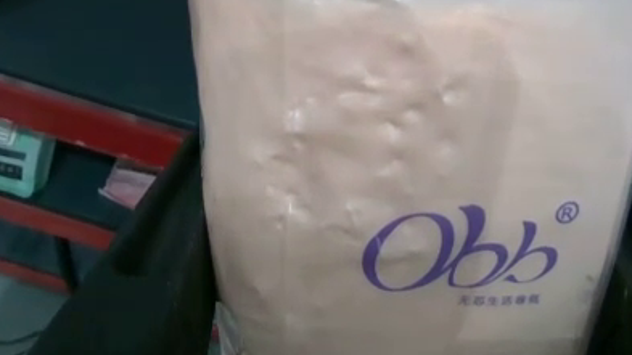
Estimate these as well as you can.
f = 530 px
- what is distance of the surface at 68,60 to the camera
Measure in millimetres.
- 409 millimetres
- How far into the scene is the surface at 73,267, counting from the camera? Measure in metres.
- 1.093 metres
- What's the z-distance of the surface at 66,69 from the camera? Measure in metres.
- 0.405 metres
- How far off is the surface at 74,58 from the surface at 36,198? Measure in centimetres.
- 43.5 centimetres
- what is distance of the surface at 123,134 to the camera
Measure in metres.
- 0.402 metres
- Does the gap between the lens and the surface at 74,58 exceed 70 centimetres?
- No
